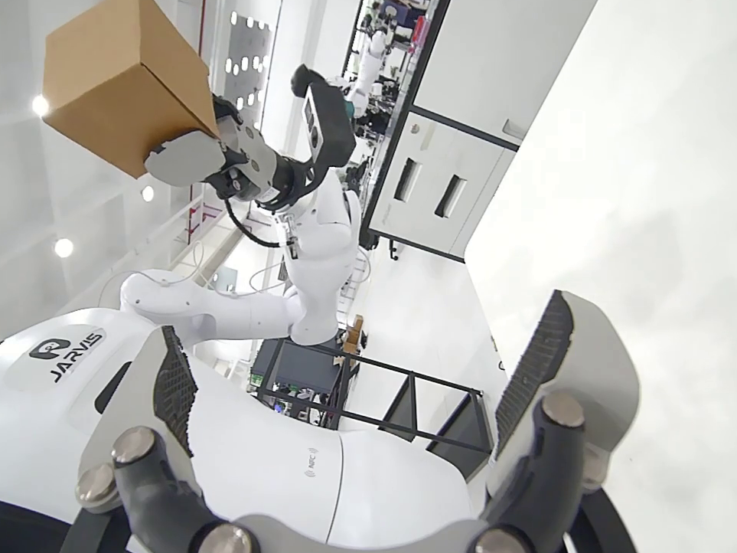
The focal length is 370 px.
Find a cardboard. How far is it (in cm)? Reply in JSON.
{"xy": [126, 84], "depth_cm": 22.0}
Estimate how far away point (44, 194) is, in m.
3.800
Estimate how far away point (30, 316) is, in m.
4.002
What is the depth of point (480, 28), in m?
0.790
